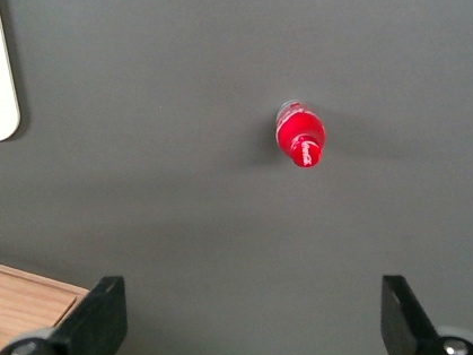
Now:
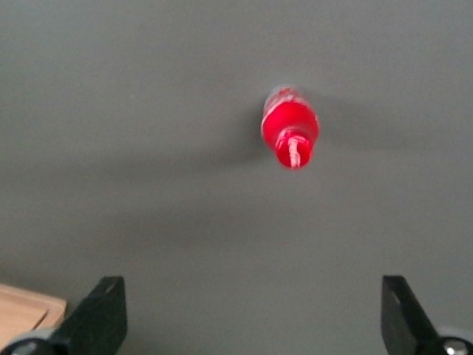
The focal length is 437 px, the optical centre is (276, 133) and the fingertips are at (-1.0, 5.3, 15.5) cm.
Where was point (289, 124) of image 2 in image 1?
[301, 131]
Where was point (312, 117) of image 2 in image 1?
[320, 126]
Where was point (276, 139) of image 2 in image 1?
[290, 144]
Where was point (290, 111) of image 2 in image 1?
[302, 120]
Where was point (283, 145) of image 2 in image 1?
[297, 148]
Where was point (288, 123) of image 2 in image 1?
[300, 130]
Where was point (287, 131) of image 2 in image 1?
[299, 137]
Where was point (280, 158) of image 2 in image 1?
[294, 159]
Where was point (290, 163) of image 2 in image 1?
[303, 163]
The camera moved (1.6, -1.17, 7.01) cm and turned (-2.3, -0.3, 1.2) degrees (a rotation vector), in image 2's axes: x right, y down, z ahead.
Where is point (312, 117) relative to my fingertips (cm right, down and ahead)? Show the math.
Same point in image 1: (320, 126)
Lens distortion: small
Without the rotation = (320, 126) rotated by (2.3, 0.3, -1.2) degrees = (322, 107)
Disparity in x = 322 − 312 = 10 px
Pixels from centre = 322 − 276 = 46 px
Depth = (focal length × move right − pixels from centre × move ahead) ÷ disparity = (437 × 1.6 − 46 × 7.01) ÷ 10 = (699.2 − 322.46) ÷ 10 = 376.74 ÷ 10 = 37.7 cm
Right of the camera = (x − centre x) × depth ÷ focal length = (312 − 276) × 37.7 ÷ 437 = 3.1 cm
Down from the camera = (y − centre y) × depth ÷ focal length = (117 − 133) × 37.7 ÷ 437 = -1.4 cm
Offset = (right, down, depth) − fingertips = (3.1, -1.4, 37.7) − (-1.0, 5.3, 15.5) = (4.1, -6.7, 22.2) cm
Would closing now pinch that exact spot? no
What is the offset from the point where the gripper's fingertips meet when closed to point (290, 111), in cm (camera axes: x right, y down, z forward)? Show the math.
Same point in image 1: (302, 120)
Lens distortion: small
Without the rotation = (302, 120) rotated by (2.3, 0.3, -1.2) degrees = (304, 102)
Disparity in x = 304 − 290 = 14 px
Pixels from centre = 304 − 276 = 28 px
Depth = (focal length × move right − pixels from centre × move ahead) ÷ disparity = (437 × 1.6 − 28 × 7.01) ÷ 14 = (699.2 − 196.28) ÷ 14 = 502.92 ÷ 14 = 35.9 cm
Right of the camera = (x − centre x) × depth ÷ focal length = (290 − 276) × 35.9 ÷ 437 = 1.2 cm
Down from the camera = (y − centre y) × depth ÷ focal length = (111 − 133) × 35.9 ÷ 437 = -1.8 cm
Offset = (right, down, depth) − fingertips = (1.2, -1.8, 35.9) − (-1.0, 5.3, 15.5) = (2.2, -7.1, 20.4) cm
Would closing now pinch that exact spot? no
